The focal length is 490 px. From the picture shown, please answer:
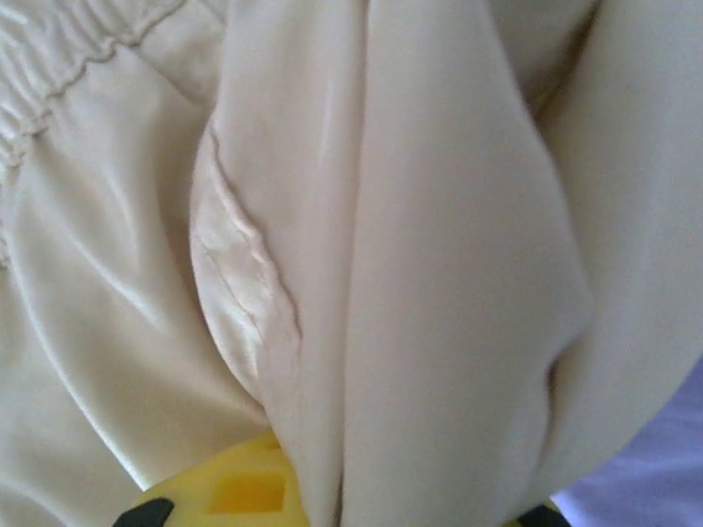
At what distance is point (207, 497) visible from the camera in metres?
0.063

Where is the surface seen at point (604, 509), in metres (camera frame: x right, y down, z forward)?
(0.118, 0.115, 0.230)

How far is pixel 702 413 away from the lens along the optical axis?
212 mm

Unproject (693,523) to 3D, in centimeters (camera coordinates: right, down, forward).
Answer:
(14.9, 11.4, 21.7)

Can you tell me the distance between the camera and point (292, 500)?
0.214ft

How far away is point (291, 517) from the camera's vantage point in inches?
2.32

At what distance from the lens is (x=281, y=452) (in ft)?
0.247

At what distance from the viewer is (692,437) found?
0.214 m

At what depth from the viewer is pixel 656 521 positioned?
0.223 m

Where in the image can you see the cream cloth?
[436,286]

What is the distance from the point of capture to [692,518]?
217mm
